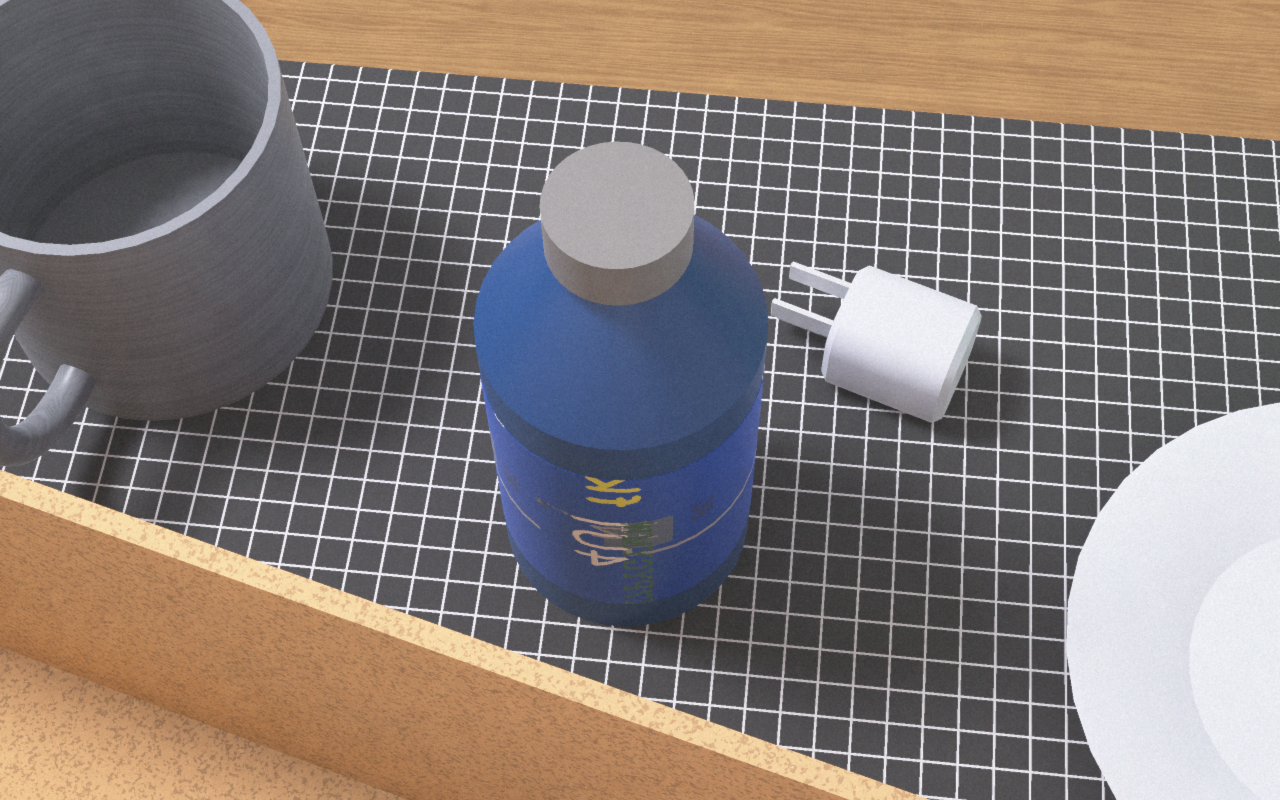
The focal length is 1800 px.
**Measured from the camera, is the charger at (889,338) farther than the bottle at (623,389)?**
yep

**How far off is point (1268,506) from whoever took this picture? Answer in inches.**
18.2

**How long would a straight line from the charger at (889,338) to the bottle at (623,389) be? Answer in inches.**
4.7

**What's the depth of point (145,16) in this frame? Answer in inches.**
18.6

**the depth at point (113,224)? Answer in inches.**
20.1

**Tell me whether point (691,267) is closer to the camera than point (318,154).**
yep

